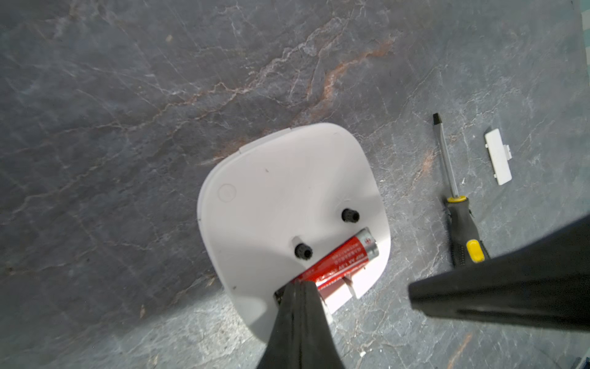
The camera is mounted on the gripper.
Work out how far the point at (x=184, y=317) is from the camera's viewpoint.
A: 16.8 centimetres
B: 11.1 centimetres
C: 7.3 centimetres
D: 4.8 centimetres
B
How far into the scene is the point at (x=476, y=211), counting from the camera?
A: 21.3 centimetres
B: 41.4 centimetres
C: 11.0 centimetres
D: 80.4 centimetres
A
Depth to the point at (x=116, y=232), please.
A: 10.1 centimetres
B: 17.7 centimetres
A
What's the range from the camera to the point at (x=445, y=16)?
A: 31.7 centimetres
B: 49.6 centimetres
C: 77.7 centimetres
D: 20.2 centimetres
D
Estimate the camera's range to the point at (x=491, y=137).
A: 11.8 centimetres
B: 22.4 centimetres
B
Is the point at (x=502, y=148) or the point at (x=216, y=38) the nearer one?
A: the point at (x=502, y=148)
B: the point at (x=216, y=38)
B
How distant is the point at (x=502, y=148) from the point at (x=445, y=16)?
A: 3.6 centimetres
B: 7.3 centimetres
C: 14.7 centimetres
C
